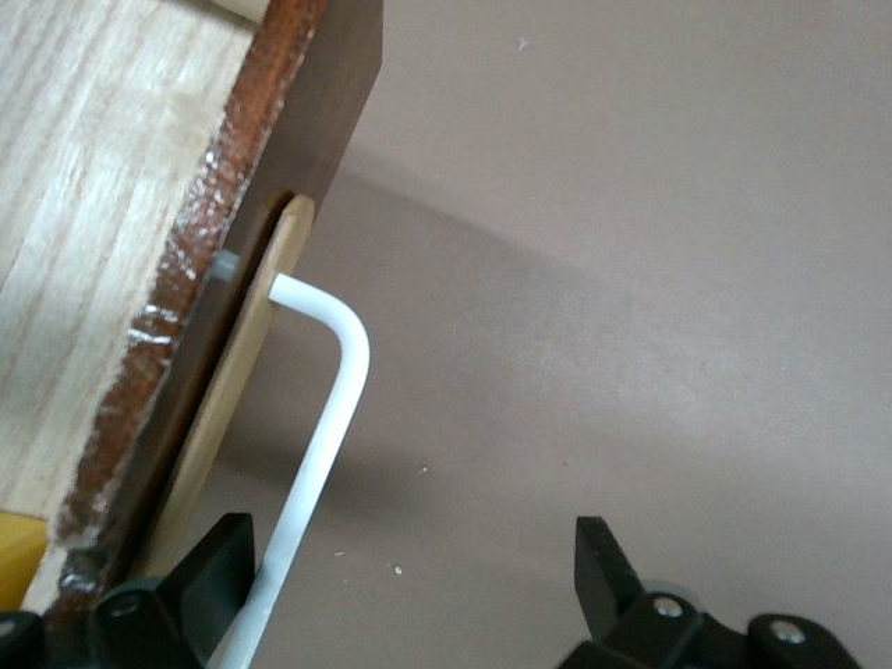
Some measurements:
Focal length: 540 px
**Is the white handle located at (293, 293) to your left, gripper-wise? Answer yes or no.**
yes

